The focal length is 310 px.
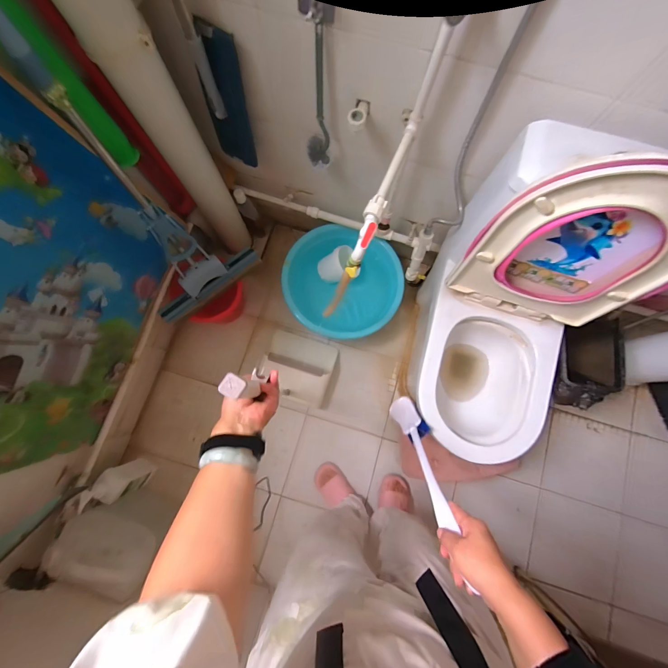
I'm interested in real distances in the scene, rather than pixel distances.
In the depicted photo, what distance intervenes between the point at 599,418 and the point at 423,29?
4.415 feet

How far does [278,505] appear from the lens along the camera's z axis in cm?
110.5

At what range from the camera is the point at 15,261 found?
58.1 cm

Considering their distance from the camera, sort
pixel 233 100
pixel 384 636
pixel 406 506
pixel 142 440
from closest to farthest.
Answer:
1. pixel 384 636
2. pixel 233 100
3. pixel 406 506
4. pixel 142 440

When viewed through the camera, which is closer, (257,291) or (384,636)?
(384,636)

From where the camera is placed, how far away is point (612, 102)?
53.4 centimetres

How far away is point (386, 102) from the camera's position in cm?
67.1

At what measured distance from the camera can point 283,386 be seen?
1.075 m

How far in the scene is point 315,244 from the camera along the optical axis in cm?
110.4

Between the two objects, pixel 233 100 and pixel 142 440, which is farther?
pixel 142 440

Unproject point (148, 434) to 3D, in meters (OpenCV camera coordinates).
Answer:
(-0.691, 0.373, 1.144)

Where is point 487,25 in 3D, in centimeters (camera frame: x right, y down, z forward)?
(24.2, -48.5, 48.4)

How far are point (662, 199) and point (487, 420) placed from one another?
2.056 feet

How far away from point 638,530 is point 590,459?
10.81 inches

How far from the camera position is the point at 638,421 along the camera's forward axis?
1.148 metres

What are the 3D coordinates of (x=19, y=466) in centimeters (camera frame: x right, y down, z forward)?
(-71.2, 30.0, 69.4)

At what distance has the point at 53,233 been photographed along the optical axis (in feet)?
2.081

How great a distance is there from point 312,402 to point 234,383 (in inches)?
30.73

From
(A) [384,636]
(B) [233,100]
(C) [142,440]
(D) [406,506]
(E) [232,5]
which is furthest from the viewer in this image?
(C) [142,440]

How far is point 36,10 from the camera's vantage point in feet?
1.592

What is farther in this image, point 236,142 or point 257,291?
point 257,291

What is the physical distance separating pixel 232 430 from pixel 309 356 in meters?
0.756

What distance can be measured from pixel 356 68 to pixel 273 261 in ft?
2.334
